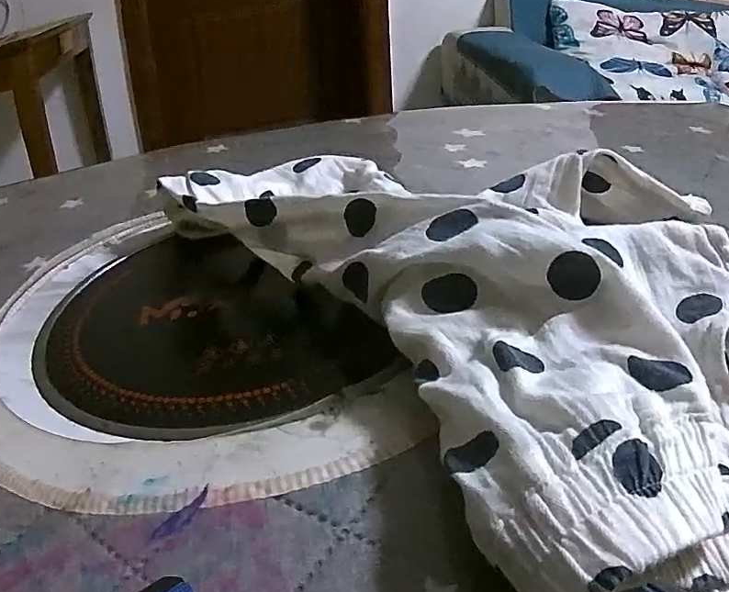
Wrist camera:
Judging by eye, point <692, 207> is 38.9cm from the camera.
The z-distance from the camera to the polka-dot trousers near <560, 363> is 22.4cm.
Relative to the camera, point <312, 32> sits at a depth of 228.2cm.
Comparing how far the round black hotplate near <193, 363> and point <349, 426> are from the camera, the nearer is point <349, 426>.
Point <537, 201> lies at roughly 37.6cm from the camera.
